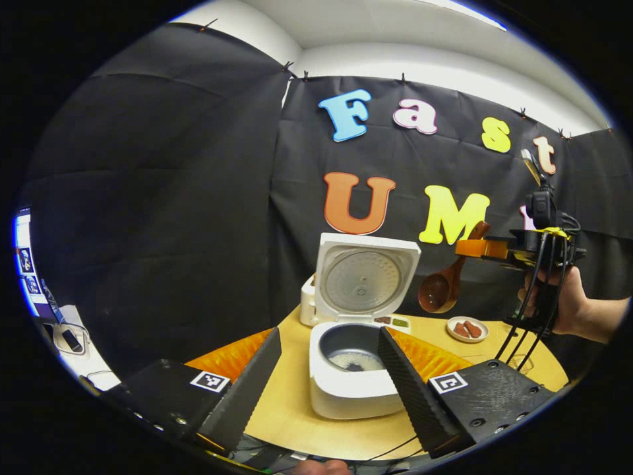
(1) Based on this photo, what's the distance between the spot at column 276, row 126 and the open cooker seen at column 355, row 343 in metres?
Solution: 1.055 metres
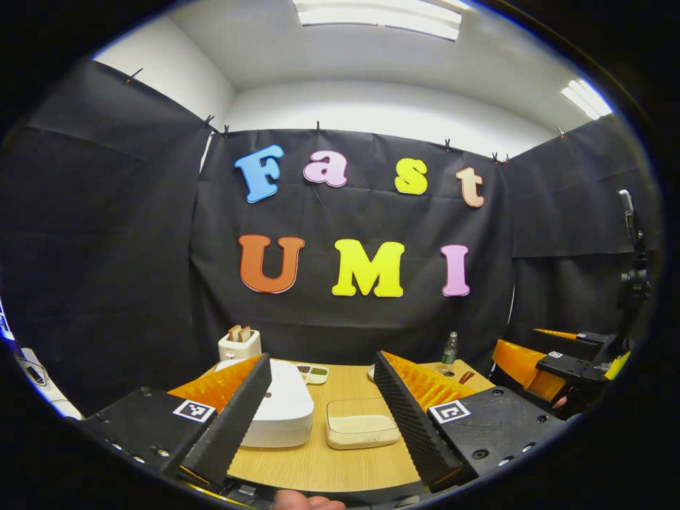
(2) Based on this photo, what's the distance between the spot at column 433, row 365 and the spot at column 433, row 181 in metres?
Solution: 1.029 metres
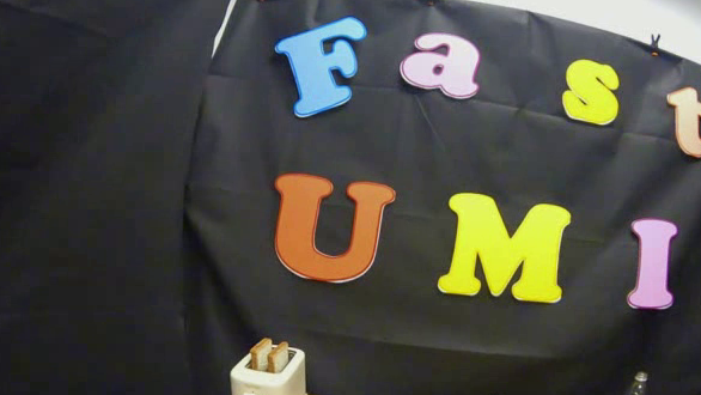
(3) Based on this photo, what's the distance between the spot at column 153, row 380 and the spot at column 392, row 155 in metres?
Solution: 0.953 metres
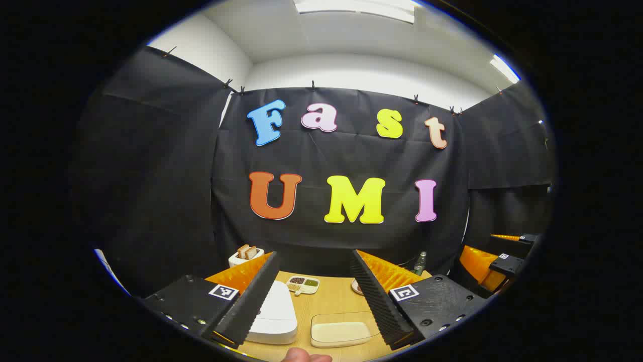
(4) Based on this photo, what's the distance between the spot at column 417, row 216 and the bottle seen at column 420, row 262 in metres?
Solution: 0.337 metres
